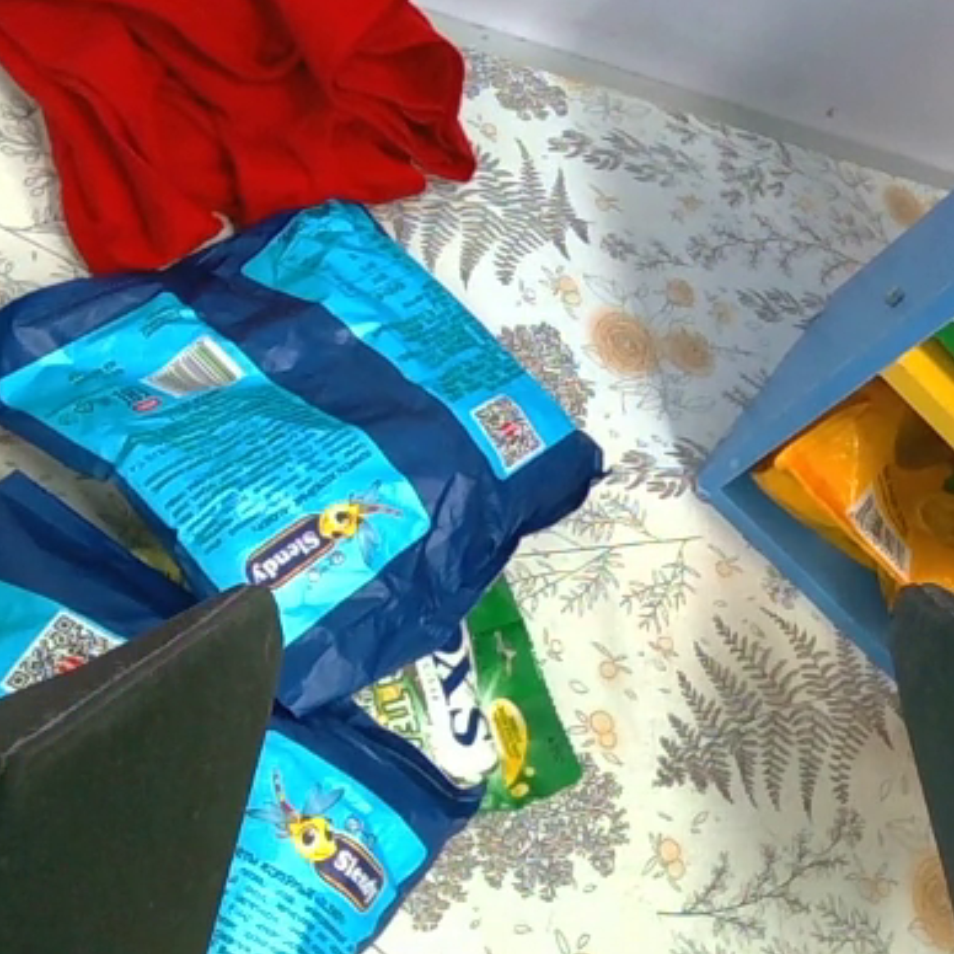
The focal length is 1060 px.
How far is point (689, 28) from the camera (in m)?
0.643
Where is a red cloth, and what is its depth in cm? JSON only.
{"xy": [234, 67], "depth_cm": 44.9}
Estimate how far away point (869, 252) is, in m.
0.692
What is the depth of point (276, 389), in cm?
39.9
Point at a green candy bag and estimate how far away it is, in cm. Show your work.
Position in the image: (465, 706)
Edge pixels: (440, 653), (554, 791)
Apparent size = √((554 − 440)² + (791 − 653)²) = 179 px
True size ≈ 6.9 cm
Distance = focal length × true size ÷ apparent size = 1060 × 6.9 ÷ 179 = 40.9 cm
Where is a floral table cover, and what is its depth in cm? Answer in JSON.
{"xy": [711, 898], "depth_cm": 44.2}
